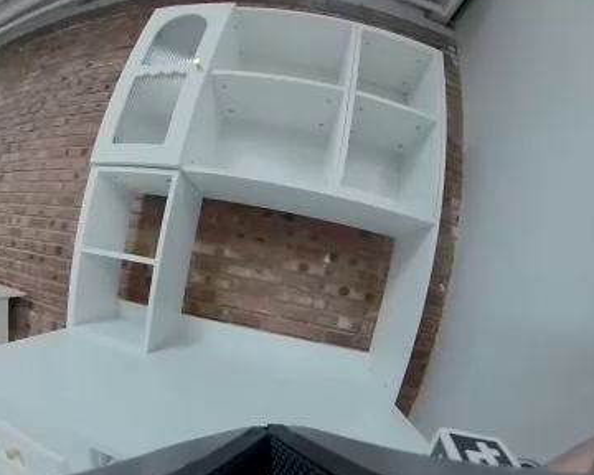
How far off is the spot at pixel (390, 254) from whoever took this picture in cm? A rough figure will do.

94 cm

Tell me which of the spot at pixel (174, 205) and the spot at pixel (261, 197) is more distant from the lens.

the spot at pixel (261, 197)

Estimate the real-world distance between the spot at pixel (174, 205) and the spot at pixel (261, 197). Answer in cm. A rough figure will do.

26 cm

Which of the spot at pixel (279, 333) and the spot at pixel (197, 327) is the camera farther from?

the spot at pixel (279, 333)

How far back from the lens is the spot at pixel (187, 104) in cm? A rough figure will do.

62 cm

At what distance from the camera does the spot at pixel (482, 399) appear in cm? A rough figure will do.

59 cm

